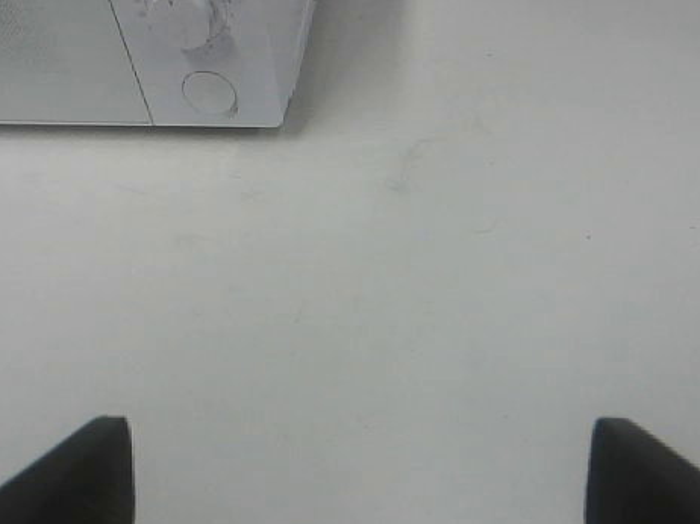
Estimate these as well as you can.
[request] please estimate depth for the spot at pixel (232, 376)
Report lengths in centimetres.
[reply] About 41.5 centimetres.
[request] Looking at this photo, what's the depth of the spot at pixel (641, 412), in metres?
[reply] The camera is 0.383 metres from the spot at pixel (641, 412).
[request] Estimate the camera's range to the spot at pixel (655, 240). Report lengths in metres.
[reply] Roughly 0.459 metres.
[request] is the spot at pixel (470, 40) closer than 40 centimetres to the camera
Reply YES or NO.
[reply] NO.
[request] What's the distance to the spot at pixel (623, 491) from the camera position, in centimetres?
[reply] 10.5 centimetres.
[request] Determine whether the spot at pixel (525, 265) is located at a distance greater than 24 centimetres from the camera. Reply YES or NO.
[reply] YES.
